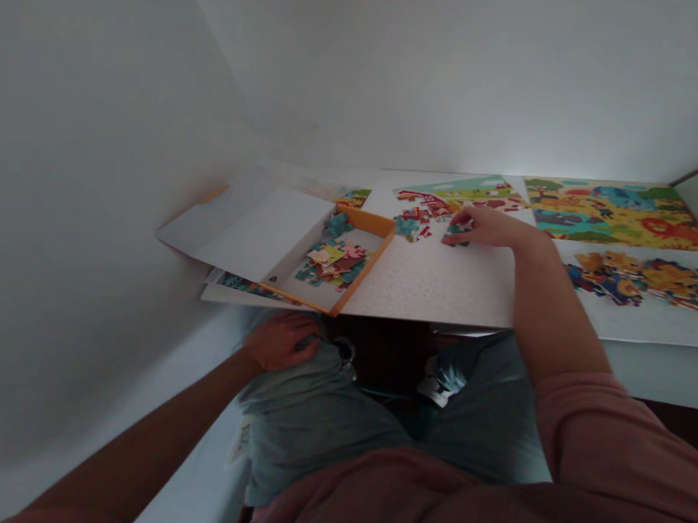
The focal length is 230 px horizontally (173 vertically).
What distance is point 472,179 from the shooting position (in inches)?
19.65

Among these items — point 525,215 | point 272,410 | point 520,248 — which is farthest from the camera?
point 525,215

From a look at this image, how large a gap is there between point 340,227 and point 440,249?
0.627ft

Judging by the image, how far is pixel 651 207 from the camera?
423 mm

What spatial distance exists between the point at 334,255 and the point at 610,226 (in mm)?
537

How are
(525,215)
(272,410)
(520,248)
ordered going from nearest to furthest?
(520,248) → (272,410) → (525,215)

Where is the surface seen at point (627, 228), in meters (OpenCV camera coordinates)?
(0.536, -0.085, 0.404)

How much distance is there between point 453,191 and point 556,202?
21.3 cm

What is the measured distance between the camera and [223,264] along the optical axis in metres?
0.347

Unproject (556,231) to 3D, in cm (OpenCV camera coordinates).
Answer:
(39.8, -7.6, 41.4)

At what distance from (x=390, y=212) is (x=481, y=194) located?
21.0 centimetres

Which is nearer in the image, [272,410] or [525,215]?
[272,410]

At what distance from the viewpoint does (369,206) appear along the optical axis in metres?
0.479

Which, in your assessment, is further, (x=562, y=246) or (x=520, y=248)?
(x=562, y=246)

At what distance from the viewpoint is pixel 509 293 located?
35.1cm

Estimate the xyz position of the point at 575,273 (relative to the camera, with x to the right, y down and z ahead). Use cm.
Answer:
(37.9, 2.7, 35.9)

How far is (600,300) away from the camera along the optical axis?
34.0 cm

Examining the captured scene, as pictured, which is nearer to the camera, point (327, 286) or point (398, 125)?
point (327, 286)

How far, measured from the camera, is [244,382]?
0.367 m

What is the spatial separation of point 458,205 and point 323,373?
0.493 meters

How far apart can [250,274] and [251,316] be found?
23.1 cm

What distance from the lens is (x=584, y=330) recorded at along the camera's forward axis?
0.265 metres

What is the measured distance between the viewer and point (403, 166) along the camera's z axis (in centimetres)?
49.9
